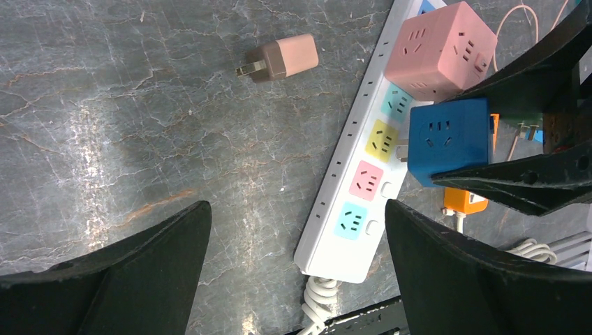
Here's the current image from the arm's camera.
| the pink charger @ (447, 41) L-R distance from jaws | 12 cm to the right |
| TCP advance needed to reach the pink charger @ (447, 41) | 14 cm |
